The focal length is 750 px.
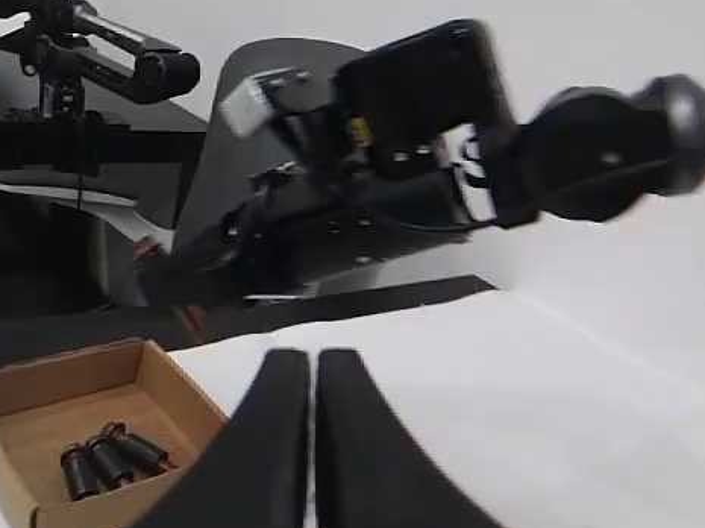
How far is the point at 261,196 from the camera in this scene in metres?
0.41

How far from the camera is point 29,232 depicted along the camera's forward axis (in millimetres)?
2385

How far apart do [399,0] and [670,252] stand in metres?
0.53

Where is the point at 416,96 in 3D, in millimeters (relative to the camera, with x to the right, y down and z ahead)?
(33, -86, 381)

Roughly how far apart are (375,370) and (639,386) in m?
0.29

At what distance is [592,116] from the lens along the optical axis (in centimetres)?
38.2

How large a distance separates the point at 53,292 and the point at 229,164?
3.869 feet

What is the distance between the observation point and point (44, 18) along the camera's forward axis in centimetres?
129.9

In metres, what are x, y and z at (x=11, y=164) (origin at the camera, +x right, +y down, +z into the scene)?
(-0.617, -0.179, 1.316)

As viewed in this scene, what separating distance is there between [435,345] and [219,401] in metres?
0.28

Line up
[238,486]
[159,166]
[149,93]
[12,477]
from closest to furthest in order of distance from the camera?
[238,486] < [12,477] < [149,93] < [159,166]

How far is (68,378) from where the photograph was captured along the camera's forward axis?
0.60 meters

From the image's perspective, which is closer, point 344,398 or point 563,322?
point 344,398

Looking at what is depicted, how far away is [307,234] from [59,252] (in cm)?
209.7

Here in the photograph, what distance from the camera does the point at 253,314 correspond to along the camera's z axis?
81.4cm

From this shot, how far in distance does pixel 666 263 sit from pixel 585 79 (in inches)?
9.20

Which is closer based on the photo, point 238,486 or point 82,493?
point 238,486

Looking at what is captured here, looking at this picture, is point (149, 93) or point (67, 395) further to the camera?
point (149, 93)

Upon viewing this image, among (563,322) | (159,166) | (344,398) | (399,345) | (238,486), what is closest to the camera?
(238,486)

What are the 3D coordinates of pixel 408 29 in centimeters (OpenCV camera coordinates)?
(8.4, -35.0, 110.1)

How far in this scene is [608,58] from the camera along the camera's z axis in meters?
0.89

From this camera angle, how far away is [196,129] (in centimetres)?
151.6

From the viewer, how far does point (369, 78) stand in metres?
0.38
